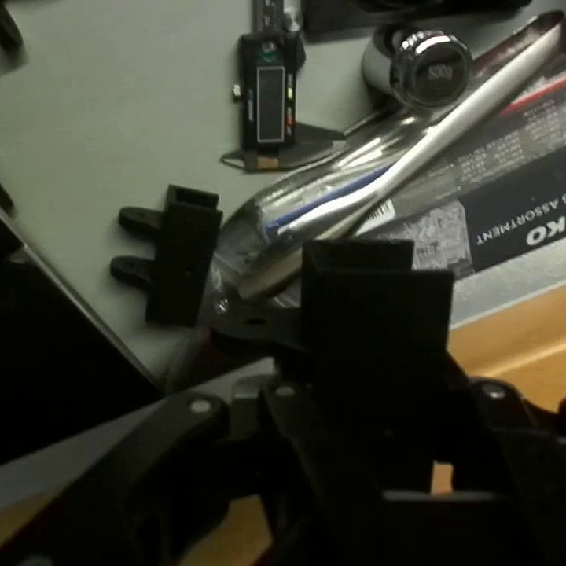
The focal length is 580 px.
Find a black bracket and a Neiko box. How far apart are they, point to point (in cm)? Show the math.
Black bracket: at (170, 276), depth ≈ 34.3 cm
Neiko box: at (522, 185), depth ≈ 33.7 cm
Gap across the image ≈ 21.3 cm
Depth gap = 34.3 - 33.7 = 0.6 cm
Straight-line distance = √(gap across the image² + depth gap²) = √(21.3² + 0.6²) = 21.3 cm
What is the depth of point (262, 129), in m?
0.329
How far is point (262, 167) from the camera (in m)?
0.349
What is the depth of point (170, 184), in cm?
35.1
